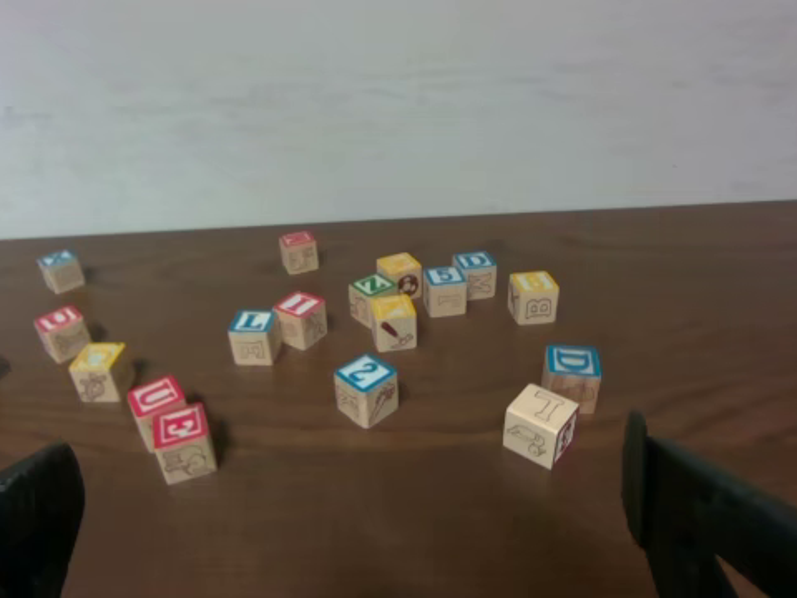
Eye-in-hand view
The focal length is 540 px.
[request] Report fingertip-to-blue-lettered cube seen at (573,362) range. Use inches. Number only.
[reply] 10.8
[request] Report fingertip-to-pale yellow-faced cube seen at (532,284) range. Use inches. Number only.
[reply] 14.2
